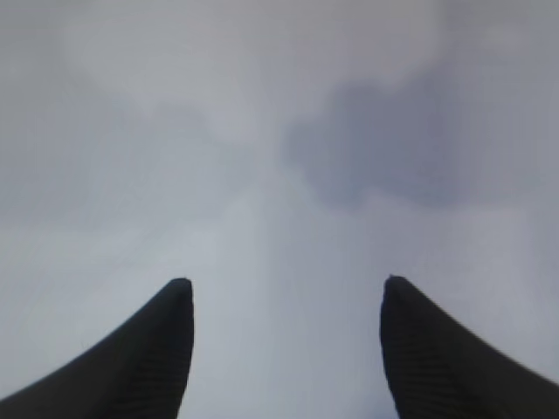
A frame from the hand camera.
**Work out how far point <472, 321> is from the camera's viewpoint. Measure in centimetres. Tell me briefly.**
Seen from the camera, point <472, 321> lies at a depth of 23.3 centimetres.

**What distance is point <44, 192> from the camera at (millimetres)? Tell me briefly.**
Looking through the camera, point <44, 192> is about 232 millimetres away.

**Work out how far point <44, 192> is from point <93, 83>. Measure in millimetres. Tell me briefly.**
The estimated distance from point <93, 83> to point <44, 192> is 64 millimetres.

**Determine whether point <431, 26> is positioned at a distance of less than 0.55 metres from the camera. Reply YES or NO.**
YES

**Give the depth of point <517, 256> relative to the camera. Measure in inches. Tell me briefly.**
Point <517, 256> appears at a camera distance of 9.1 inches.

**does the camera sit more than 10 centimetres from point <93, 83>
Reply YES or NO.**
YES

